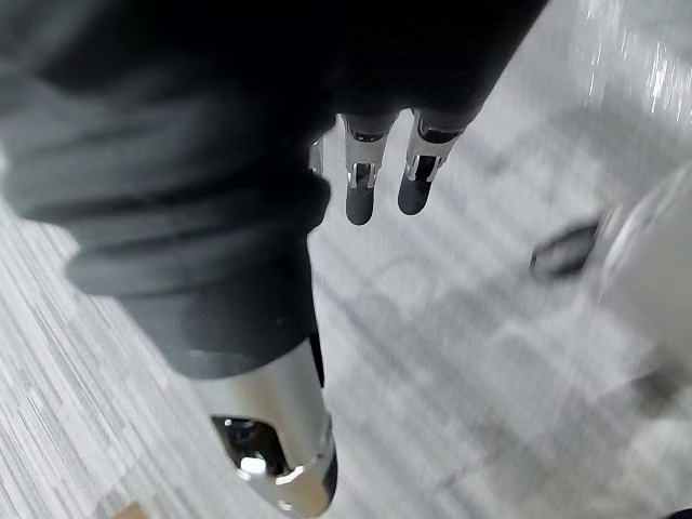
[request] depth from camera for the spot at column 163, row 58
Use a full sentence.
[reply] The spot at column 163, row 58 lies at roughly 1.5 inches from the camera.
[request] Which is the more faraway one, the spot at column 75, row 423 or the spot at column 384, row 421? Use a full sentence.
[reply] Ranking the spot at column 75, row 423 and the spot at column 384, row 421 by depth, the farther comes out as the spot at column 75, row 423.
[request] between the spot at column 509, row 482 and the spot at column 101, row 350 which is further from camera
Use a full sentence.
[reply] In terms of distance to the camera, between the spot at column 509, row 482 and the spot at column 101, row 350 the larger belongs to the spot at column 101, row 350.
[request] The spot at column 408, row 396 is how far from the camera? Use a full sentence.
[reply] In camera coordinates, the spot at column 408, row 396 has a depth of 22.0 inches.
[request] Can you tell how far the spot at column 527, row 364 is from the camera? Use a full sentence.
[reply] Looking through the camera, the spot at column 527, row 364 is about 19.6 inches away.
